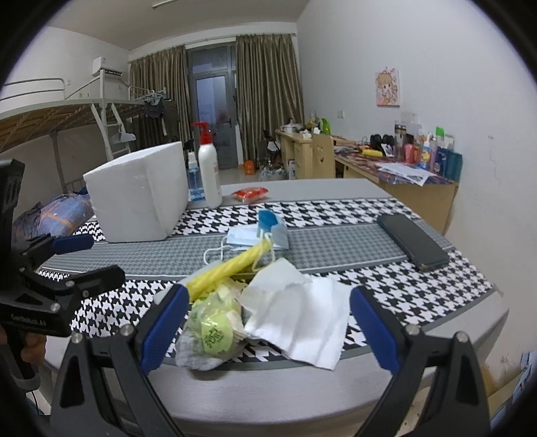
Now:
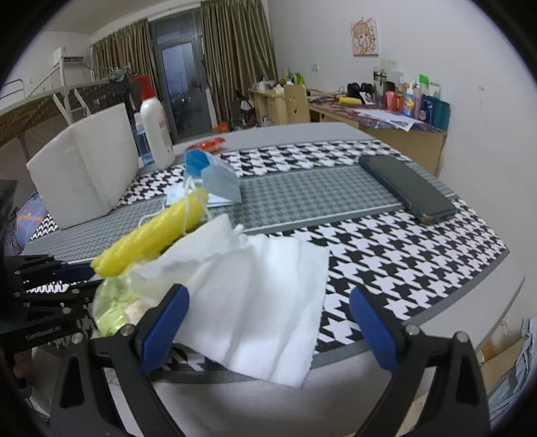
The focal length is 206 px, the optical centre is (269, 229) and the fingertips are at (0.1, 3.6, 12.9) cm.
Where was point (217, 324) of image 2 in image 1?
[283, 329]
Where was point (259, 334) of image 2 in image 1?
[309, 336]
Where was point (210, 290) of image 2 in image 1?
[276, 308]
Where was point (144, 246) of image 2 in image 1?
[229, 275]
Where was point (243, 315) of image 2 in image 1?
[298, 324]
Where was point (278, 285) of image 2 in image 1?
[319, 307]
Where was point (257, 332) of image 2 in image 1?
[307, 335]
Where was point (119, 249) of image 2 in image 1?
[214, 275]
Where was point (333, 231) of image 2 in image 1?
[355, 275]
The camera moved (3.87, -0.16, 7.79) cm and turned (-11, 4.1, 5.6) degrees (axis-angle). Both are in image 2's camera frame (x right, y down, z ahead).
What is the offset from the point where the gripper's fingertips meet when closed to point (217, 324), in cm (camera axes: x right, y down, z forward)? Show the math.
Same point in image 1: (283, 329)
Lens distortion: too large to triangulate
Depth ≈ 10.9 cm
Right of the camera ≈ -3.0 cm
Down from the camera ≈ 5.6 cm
From the fingertips = (right, down, depth) - fingertips = (-3.0, 5.6, 10.9) - (0.1, 3.6, 12.9) = (-3.1, 2.0, -2.0) cm
Would the fingertips close on that exact spot? maybe
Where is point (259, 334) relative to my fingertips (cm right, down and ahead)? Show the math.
Same point in image 1: (309, 336)
Lens distortion: too large to triangulate
Depth ≈ 11.5 cm
Right of the camera ≈ -0.6 cm
Down from the camera ≈ 6.5 cm
From the fingertips = (right, down, depth) - fingertips = (-0.6, 6.5, 11.5) - (0.1, 3.6, 12.9) = (-0.7, 2.9, -1.4) cm
Would the fingertips close on that exact spot? no
